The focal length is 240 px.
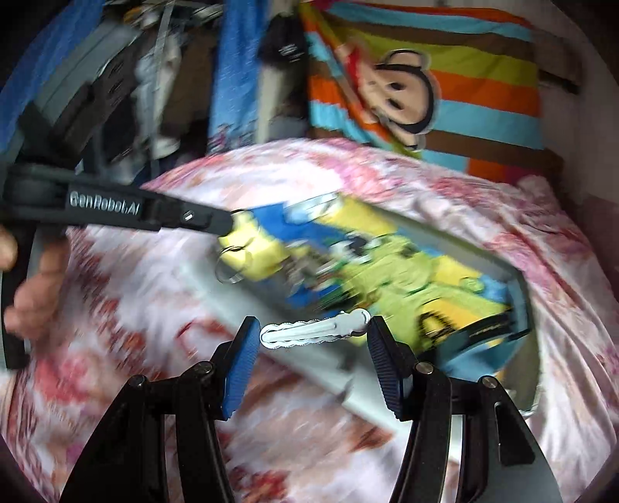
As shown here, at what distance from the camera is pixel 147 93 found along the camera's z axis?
0.708 m

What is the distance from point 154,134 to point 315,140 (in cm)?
76.0

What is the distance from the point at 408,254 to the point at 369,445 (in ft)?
0.854

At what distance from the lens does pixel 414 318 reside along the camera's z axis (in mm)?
218

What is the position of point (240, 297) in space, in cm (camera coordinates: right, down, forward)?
(-7.2, 3.7, 23.4)

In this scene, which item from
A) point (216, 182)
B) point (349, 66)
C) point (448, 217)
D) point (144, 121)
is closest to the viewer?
point (216, 182)

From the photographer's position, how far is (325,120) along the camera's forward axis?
1065 millimetres

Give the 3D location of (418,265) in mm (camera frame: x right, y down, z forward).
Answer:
(145, 5, 297)

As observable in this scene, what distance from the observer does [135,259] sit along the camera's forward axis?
234 mm

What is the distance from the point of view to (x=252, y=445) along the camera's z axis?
0.117 meters

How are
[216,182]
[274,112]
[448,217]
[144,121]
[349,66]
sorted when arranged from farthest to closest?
[274,112]
[349,66]
[144,121]
[448,217]
[216,182]

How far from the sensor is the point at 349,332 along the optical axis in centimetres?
11.7

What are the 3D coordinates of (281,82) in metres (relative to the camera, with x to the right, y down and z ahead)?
(-0.195, -1.155, 1.207)

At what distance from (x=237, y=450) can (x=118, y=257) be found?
270 millimetres

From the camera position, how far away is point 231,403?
0.229 feet

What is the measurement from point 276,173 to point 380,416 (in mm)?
436

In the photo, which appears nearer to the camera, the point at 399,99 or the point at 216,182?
the point at 216,182

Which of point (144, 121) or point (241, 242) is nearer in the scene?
point (241, 242)

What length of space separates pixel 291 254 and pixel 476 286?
24.9cm

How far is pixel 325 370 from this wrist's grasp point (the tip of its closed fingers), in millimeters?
63

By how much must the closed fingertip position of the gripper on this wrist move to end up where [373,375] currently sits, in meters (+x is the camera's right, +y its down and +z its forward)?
(0.047, 0.052, 0.035)

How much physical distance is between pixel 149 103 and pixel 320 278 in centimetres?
118.8

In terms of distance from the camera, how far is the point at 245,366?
0.089 m

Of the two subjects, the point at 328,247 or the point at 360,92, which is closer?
the point at 328,247

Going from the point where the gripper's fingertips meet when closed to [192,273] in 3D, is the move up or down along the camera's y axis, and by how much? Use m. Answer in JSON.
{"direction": "up", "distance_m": 0.023}

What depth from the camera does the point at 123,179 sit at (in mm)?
1023

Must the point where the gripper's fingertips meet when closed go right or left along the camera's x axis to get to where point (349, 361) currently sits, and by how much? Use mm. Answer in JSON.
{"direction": "right", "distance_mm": 30}
